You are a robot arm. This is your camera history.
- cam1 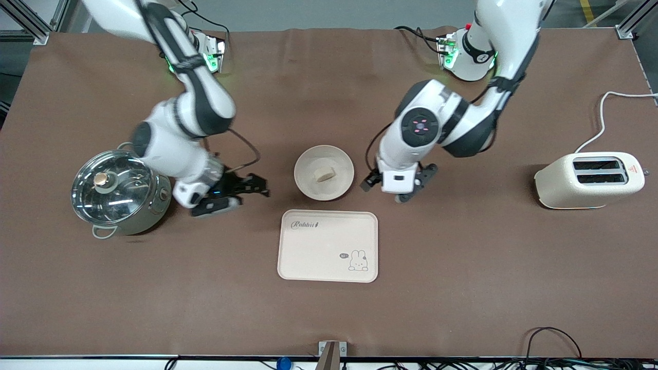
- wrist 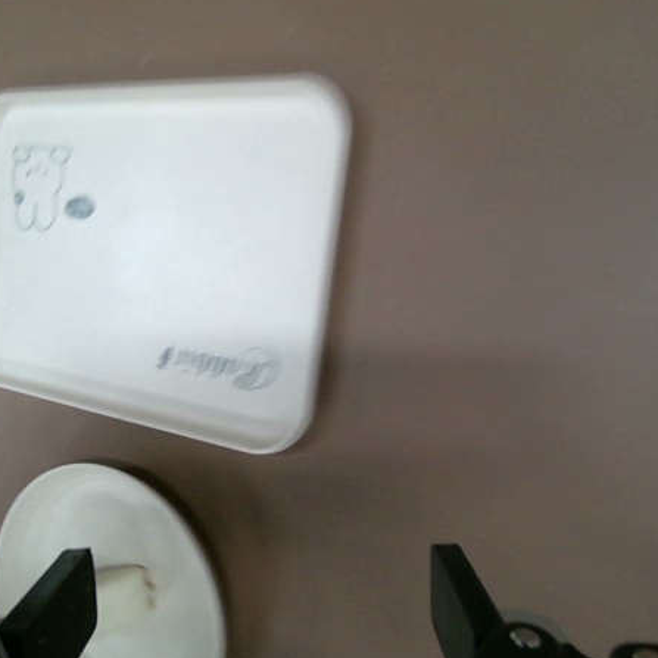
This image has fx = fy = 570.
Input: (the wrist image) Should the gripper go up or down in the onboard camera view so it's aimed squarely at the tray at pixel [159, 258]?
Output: up
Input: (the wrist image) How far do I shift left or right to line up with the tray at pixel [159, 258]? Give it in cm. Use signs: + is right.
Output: -8.1
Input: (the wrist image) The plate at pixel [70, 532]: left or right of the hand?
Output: left
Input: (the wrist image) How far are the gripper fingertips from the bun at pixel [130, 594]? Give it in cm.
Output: 25.8
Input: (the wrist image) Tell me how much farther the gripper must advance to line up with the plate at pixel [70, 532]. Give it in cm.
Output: 24.3
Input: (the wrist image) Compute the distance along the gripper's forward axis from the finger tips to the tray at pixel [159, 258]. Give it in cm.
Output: 22.7
